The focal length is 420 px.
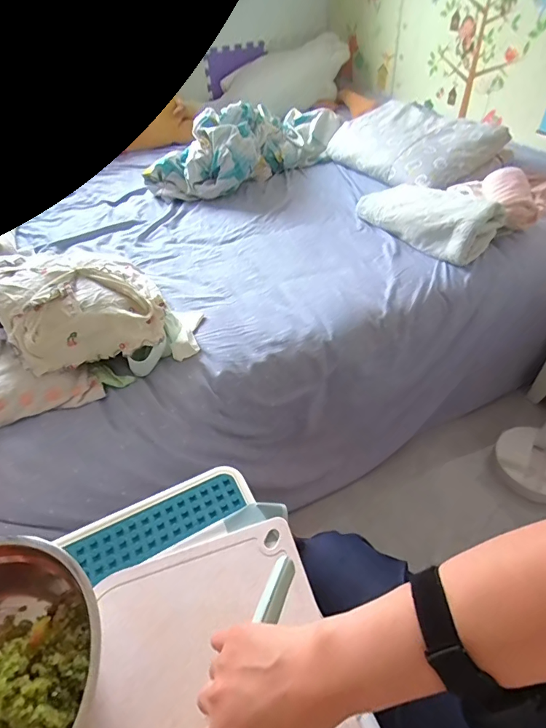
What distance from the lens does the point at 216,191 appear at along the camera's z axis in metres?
1.338

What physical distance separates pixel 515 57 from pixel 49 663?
5.849 feet

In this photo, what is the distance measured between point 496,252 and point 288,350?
678mm

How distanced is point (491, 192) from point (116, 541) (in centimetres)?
122.8

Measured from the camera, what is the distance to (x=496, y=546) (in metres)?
0.270

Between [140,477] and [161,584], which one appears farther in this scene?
[140,477]

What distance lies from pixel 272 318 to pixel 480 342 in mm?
571

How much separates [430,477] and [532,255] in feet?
2.196

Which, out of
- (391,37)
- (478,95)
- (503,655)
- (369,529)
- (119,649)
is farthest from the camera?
(391,37)

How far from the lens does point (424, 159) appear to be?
126.7 cm

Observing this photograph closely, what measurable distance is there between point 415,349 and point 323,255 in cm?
33.5

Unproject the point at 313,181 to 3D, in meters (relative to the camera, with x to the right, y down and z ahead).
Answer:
(0.145, -0.656, 1.506)

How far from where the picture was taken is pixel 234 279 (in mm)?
1036

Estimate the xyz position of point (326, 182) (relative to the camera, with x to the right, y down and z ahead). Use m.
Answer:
(0.187, -0.635, 1.465)

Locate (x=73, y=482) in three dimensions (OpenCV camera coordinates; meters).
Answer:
(-0.343, 0.204, 0.721)

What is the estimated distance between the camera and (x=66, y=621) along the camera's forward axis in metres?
0.432

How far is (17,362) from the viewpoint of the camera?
0.733 m

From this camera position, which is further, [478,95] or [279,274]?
[478,95]

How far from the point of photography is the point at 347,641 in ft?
0.914

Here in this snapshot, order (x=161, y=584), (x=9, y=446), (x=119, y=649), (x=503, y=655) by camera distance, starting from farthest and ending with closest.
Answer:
(x=9, y=446) → (x=161, y=584) → (x=119, y=649) → (x=503, y=655)

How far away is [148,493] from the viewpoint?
76.5cm

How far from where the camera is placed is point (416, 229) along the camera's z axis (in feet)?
3.464

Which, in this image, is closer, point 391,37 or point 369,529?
point 369,529
